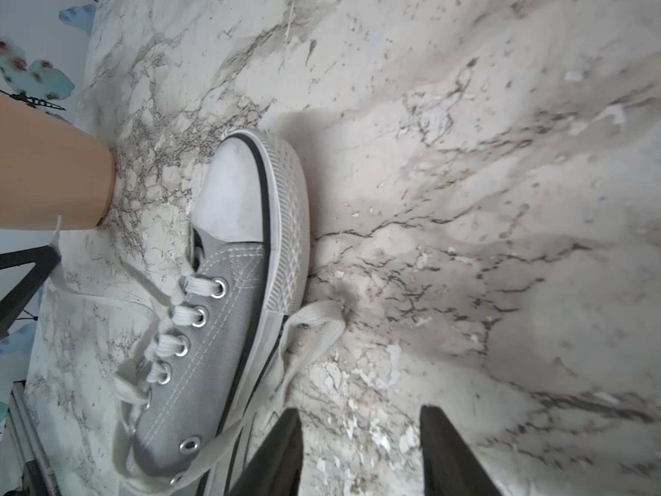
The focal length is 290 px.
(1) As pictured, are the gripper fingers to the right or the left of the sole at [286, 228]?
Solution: Right
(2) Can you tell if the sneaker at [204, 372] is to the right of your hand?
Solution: No
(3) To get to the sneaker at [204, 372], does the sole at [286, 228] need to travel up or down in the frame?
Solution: Down
